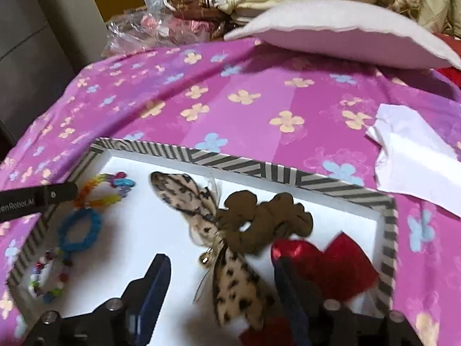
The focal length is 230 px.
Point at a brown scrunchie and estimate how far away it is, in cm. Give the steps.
Location: (275, 218)
Opposite edges: (224, 231), (300, 203)
Size in pixels = √((300 - 224)² + (231 - 203)²) = 81 px
Physical size ≈ 5.8 cm
Depth = focal length × physical size / size in pixels = 230 × 5.8 / 81 = 16.5 cm
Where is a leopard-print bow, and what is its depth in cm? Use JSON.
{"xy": [238, 293], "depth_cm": 12.6}
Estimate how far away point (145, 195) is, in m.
0.235
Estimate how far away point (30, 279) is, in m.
0.199
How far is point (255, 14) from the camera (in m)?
0.520
